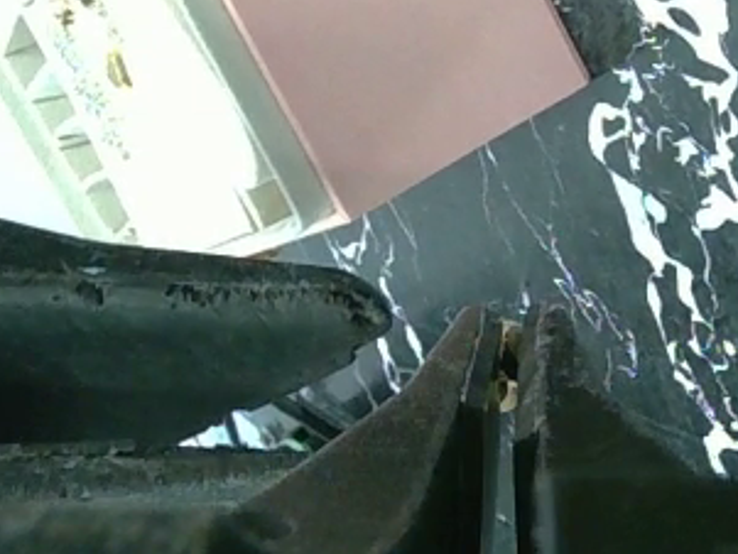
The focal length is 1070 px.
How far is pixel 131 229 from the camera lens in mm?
429

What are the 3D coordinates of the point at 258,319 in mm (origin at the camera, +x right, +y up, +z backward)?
(-15, -6, -159)

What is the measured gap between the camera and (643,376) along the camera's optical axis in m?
0.32

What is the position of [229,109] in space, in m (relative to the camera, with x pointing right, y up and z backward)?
(-0.029, 0.037, -0.240)

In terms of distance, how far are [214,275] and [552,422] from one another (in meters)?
0.07

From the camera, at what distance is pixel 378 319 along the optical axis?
0.528ft

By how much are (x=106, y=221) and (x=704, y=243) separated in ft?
0.83

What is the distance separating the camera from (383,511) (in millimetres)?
78

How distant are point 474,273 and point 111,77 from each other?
13.6 centimetres

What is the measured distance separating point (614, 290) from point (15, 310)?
0.20 meters

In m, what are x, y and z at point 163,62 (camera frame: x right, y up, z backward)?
(-0.052, 0.056, -0.286)

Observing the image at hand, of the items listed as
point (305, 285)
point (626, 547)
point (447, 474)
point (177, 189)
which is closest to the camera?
point (626, 547)

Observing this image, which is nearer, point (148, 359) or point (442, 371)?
point (442, 371)

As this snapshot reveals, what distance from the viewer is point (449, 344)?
0.413 ft

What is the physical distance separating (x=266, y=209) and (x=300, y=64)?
0.05 m

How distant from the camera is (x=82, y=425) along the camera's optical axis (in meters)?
0.17

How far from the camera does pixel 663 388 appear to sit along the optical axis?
1.038 ft

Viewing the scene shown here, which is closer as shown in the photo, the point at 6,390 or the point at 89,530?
the point at 89,530

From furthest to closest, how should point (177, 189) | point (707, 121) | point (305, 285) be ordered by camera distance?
point (177, 189)
point (707, 121)
point (305, 285)

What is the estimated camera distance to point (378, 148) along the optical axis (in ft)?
0.79

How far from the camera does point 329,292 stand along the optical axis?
15.7 cm
